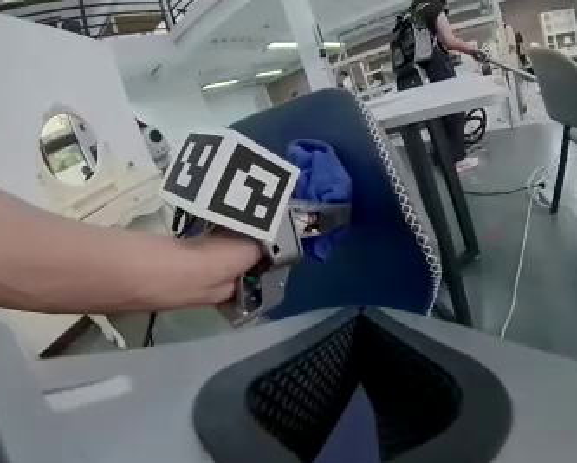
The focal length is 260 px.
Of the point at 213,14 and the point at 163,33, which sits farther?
the point at 163,33

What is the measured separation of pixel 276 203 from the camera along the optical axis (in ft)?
0.698

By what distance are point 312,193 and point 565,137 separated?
3.989ft

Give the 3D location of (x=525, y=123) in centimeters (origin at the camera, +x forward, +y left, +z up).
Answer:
(183.5, -242.0, 107.4)

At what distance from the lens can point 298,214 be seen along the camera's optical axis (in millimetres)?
250

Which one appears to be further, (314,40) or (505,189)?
(314,40)

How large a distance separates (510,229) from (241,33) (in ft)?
17.346

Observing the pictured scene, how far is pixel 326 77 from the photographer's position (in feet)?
8.826

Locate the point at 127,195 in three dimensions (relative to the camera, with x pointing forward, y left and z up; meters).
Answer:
(1.837, 1.157, 0.221)

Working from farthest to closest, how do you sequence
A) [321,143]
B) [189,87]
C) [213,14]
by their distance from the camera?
[189,87] → [213,14] → [321,143]

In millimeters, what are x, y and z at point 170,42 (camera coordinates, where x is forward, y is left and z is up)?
(3735, 2153, 2974)

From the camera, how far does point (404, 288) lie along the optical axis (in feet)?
0.914

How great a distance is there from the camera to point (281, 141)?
0.361m

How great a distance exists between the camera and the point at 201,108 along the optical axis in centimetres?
561.3

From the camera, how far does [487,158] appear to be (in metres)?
1.624

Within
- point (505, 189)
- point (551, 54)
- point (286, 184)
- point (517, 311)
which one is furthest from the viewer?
point (505, 189)

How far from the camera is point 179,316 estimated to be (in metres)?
1.770

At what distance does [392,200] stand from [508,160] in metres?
1.986

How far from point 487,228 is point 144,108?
5817 millimetres

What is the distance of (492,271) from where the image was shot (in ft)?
2.785

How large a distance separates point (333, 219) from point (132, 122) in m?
2.643

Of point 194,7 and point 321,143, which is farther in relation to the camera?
point 194,7

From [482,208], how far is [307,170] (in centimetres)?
136.6
